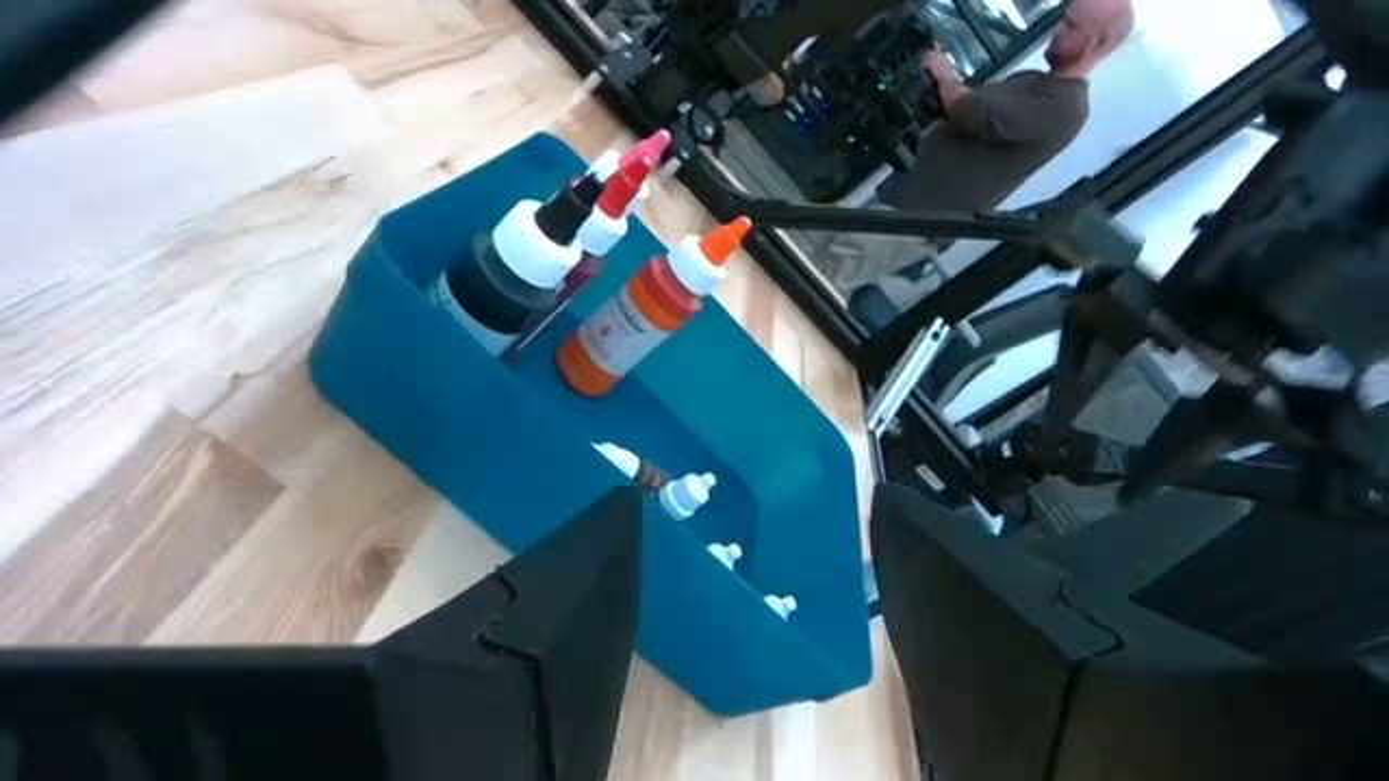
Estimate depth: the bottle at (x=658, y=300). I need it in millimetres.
roughly 334 mm
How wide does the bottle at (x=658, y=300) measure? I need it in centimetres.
roughly 3 cm
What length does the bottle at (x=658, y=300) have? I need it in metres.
roughly 0.12 m
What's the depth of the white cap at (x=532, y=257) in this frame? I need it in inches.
roughly 9 in
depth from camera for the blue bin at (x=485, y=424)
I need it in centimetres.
roughly 24 cm
